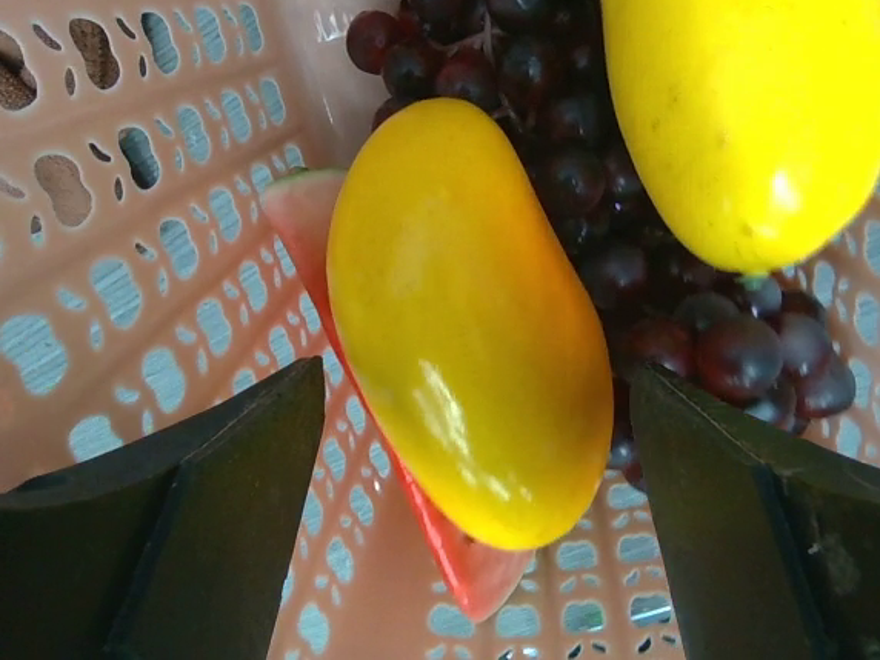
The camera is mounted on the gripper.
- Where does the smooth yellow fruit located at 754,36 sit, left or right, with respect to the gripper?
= right
